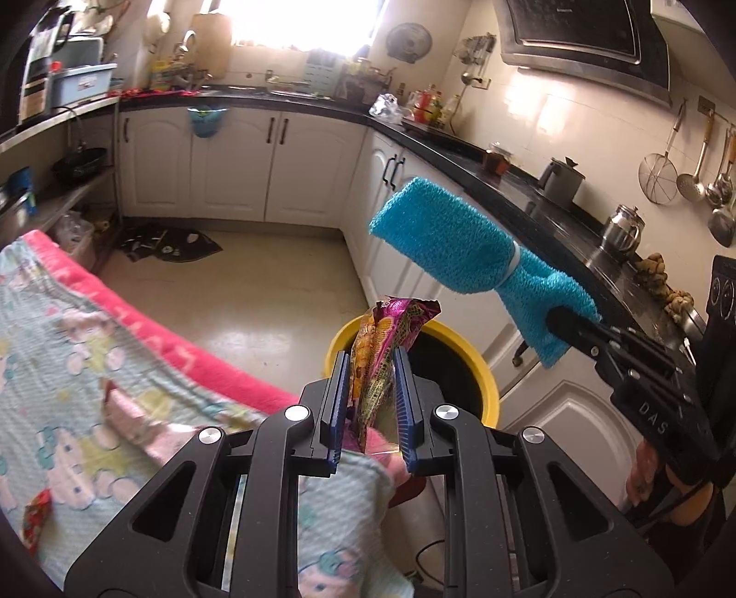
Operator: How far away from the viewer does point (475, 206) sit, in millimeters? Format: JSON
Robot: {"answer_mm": 557}
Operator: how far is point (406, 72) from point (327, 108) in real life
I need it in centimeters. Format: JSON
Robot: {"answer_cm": 80.1}
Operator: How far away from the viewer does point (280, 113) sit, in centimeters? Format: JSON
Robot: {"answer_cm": 103.4}
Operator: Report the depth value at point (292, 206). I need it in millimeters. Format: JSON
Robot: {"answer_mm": 1376}
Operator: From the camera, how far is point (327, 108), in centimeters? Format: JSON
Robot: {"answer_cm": 107.6}
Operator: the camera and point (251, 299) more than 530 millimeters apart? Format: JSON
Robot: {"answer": true}
